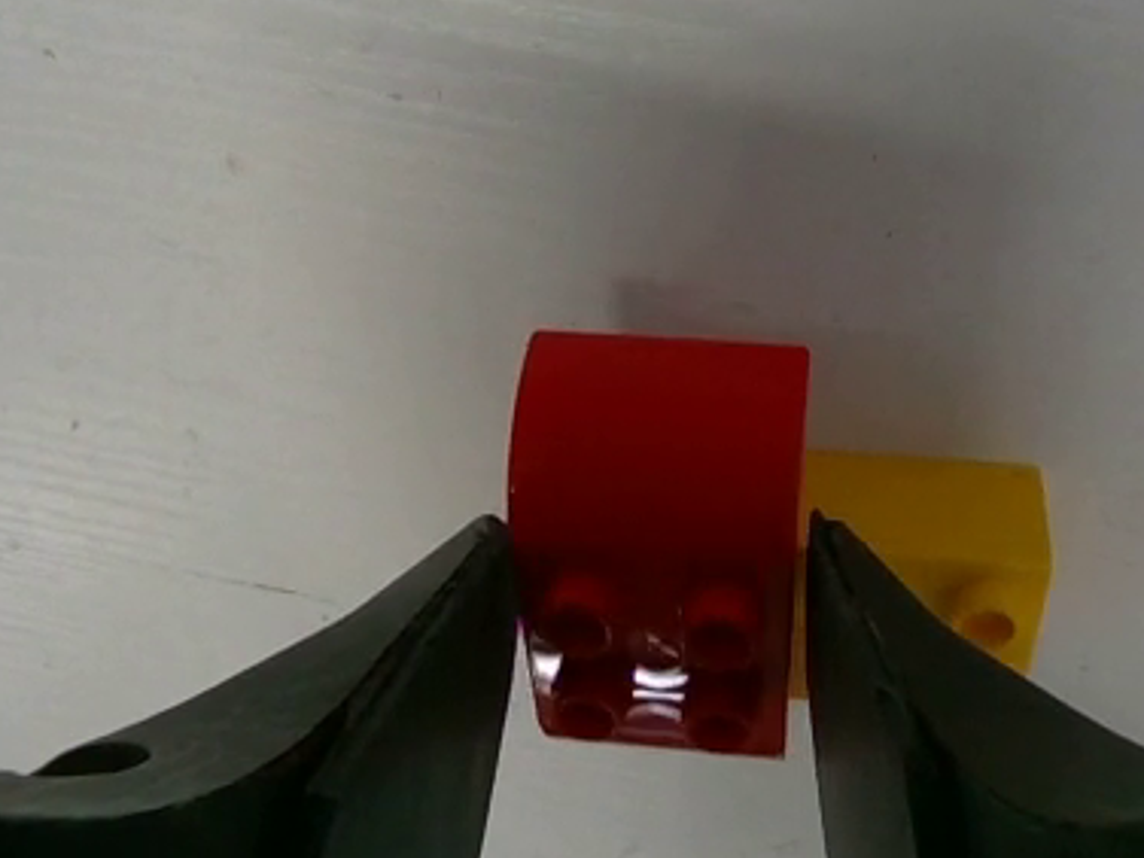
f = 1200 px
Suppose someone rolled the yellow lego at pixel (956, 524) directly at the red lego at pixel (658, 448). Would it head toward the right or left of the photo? left
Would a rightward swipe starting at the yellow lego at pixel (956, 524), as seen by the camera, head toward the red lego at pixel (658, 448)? no
